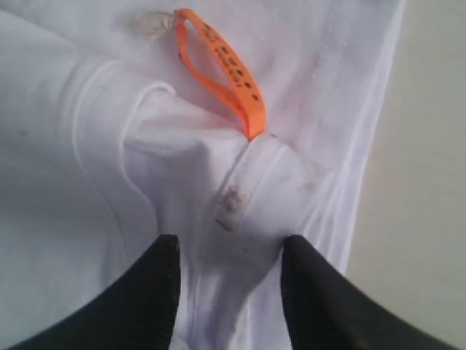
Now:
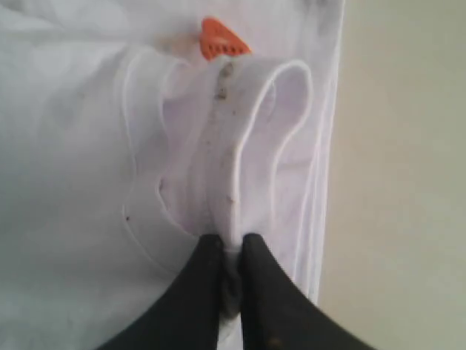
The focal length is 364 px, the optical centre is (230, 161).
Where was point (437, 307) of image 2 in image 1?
out of view
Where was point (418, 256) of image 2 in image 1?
[465, 116]
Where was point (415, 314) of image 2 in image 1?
[463, 196]
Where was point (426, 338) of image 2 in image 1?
out of view
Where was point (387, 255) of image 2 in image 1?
[415, 122]
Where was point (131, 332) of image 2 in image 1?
on the gripper
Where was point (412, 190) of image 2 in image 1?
[450, 14]
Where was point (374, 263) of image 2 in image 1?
[396, 137]
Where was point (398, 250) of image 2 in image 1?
[431, 112]
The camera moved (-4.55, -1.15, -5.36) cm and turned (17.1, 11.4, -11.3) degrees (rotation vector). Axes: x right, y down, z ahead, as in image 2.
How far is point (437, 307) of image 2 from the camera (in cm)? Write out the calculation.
Same point in image 1: out of view, so can't triangulate
Estimated depth: about 18.8 cm
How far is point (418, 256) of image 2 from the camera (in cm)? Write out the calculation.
Same point in image 1: (465, 116)
Lens distortion: small
Without the rotation = (465, 116) rotated by (-17.1, -11.4, 11.3) degrees = (371, 261)
Disparity in x = 371 - 418 = -47 px
Pixels from centre = 371 - 230 = 141 px
Depth = (focal length * move right - pixels from centre * move ahead) / disparity = (364 * (-4.55) - 141 * (-5.36)) / (-47) = (-1656.2 - (-755.76)) / (-47) = -900.44 / (-47) = 19.2 cm
